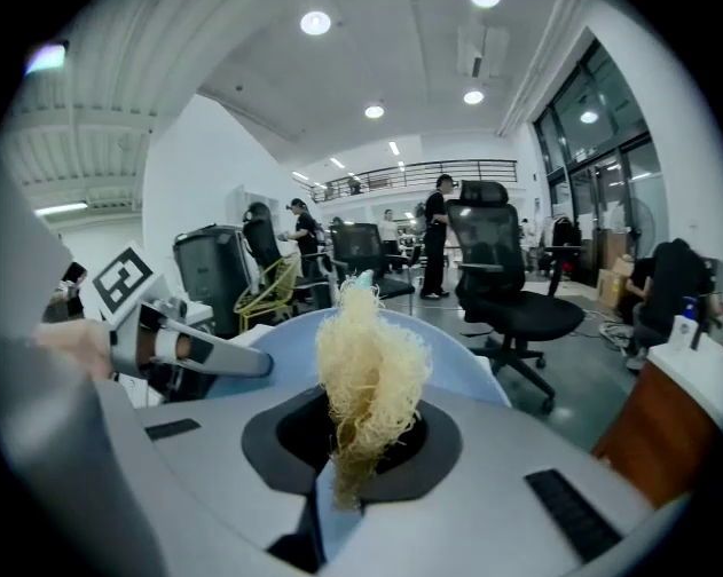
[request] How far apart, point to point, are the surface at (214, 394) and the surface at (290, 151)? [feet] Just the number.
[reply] 26.8
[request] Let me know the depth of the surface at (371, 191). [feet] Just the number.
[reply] 16.9
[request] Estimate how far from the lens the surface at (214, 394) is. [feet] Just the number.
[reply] 0.4
